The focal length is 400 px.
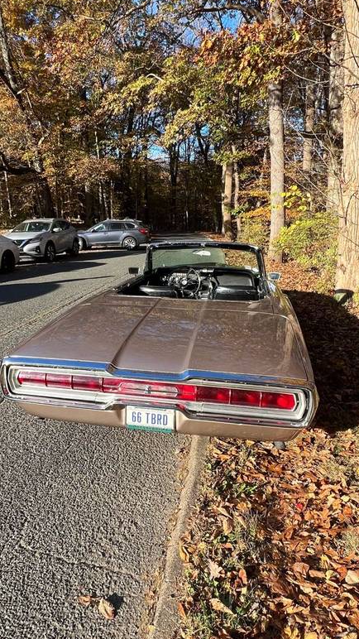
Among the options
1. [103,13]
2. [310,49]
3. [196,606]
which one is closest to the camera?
[196,606]

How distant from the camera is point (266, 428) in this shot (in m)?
2.12

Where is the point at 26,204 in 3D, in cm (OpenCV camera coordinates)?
(-1193, -887, 3105)

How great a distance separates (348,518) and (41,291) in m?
7.75

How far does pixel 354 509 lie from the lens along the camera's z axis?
2.27 m

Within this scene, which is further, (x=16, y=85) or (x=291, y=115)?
(x=16, y=85)

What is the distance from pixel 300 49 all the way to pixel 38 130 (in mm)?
15645

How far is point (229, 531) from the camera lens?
2109mm

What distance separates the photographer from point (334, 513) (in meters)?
2.25

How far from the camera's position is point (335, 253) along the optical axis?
7600mm

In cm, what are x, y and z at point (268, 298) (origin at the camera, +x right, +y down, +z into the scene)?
(77, -18, 351)

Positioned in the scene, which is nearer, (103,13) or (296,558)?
(296,558)

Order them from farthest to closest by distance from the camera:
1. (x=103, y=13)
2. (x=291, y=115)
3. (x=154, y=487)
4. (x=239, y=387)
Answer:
(x=291, y=115) → (x=103, y=13) → (x=154, y=487) → (x=239, y=387)

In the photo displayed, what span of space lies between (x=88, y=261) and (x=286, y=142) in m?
8.00

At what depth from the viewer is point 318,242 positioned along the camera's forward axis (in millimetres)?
9522

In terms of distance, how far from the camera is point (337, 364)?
13.9ft

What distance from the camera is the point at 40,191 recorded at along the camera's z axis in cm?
2851

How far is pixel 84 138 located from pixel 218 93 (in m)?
15.0

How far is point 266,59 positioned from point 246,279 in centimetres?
611

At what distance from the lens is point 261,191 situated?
16496 millimetres

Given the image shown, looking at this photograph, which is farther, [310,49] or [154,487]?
[310,49]

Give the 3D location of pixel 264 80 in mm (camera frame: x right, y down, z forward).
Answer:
(1855, -5231, 9029)

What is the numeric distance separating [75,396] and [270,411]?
110 centimetres
